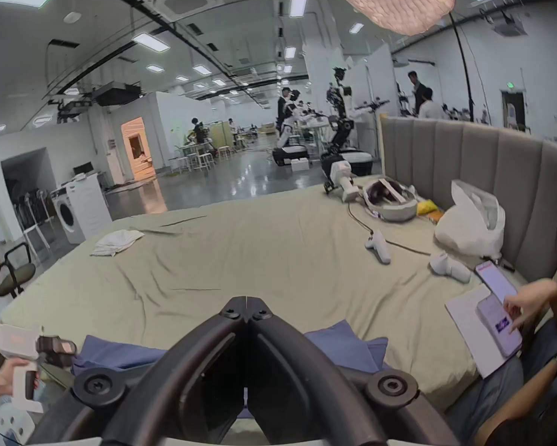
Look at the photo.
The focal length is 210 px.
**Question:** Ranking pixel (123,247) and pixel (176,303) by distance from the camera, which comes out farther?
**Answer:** Pixel (123,247)

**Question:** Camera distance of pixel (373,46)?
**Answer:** 666 cm

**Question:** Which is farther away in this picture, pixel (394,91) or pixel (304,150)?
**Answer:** Pixel (304,150)

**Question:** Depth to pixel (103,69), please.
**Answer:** 453 cm

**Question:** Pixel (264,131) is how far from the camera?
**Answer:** 736 cm

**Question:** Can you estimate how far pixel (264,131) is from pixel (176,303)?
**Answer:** 771 cm

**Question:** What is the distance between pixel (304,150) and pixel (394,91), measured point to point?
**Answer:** 214 cm

